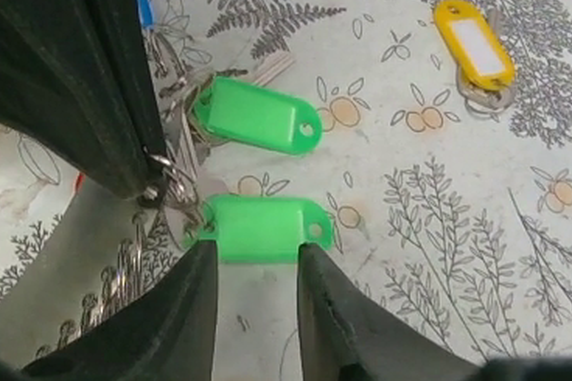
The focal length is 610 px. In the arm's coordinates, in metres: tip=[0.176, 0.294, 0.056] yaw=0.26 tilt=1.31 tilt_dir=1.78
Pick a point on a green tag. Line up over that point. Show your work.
Green tag: at (251, 114)
Going straight down, the gripper lands at: (225, 306)
Offset right in the picture: about 0.006 m
Offset up in the picture: about 0.068 m
Picture right, in the arm's axes = (cos(yaw), sin(yaw)) = (cos(0.26), sin(0.26)) = (0.966, 0.257)
Picture up, in the arm's axes = (-sin(yaw), cos(yaw)) = (-0.257, 0.966)
Move = offset right * picture right + offset up * picture up = 0.006 * (0.966, 0.257) + 0.068 * (-0.257, 0.966) = (-0.012, 0.067) m
Goal = tip + move = (0.176, 0.294) + (-0.012, 0.067) = (0.164, 0.361) m
Distance to move = sqrt((-0.012)^2 + 0.067^2) = 0.068 m
Lined up before the move (within 0.02 m)? 0.068 >= 0.02, so no
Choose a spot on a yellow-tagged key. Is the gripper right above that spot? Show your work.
Yellow-tagged key: at (479, 55)
Going straight down, the gripper lands at: (225, 306)
Offset right in the picture: about 0.103 m
Offset up in the picture: about 0.109 m
Picture right, in the arm's axes = (cos(yaw), sin(yaw)) = (cos(0.26), sin(0.26)) = (0.966, 0.257)
Picture up, in the arm's axes = (-sin(yaw), cos(yaw)) = (-0.257, 0.966)
Move = offset right * picture right + offset up * picture up = 0.103 * (0.966, 0.257) + 0.109 * (-0.257, 0.966) = (0.071, 0.132) m
Goal = tip + move = (0.176, 0.294) + (0.071, 0.132) = (0.247, 0.426) m
Distance to move = sqrt(0.071^2 + 0.132^2) = 0.150 m
Lined up (within 0.02 m)? 0.150 >= 0.02, so no
